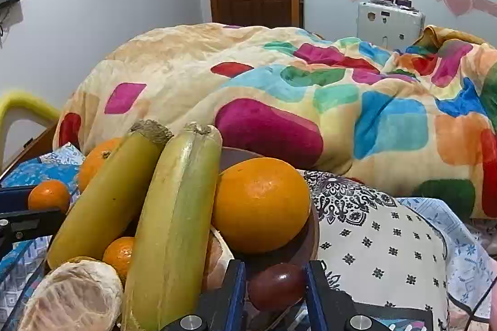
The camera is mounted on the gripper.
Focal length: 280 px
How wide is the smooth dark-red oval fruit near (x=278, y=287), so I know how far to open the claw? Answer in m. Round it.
0.02 m wide.
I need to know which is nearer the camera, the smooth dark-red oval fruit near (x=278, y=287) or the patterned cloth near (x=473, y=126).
The smooth dark-red oval fruit sits closer.
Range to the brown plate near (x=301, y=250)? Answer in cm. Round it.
Roughly 16 cm from the viewpoint.
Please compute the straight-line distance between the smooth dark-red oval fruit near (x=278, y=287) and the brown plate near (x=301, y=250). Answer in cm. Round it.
6 cm or so.
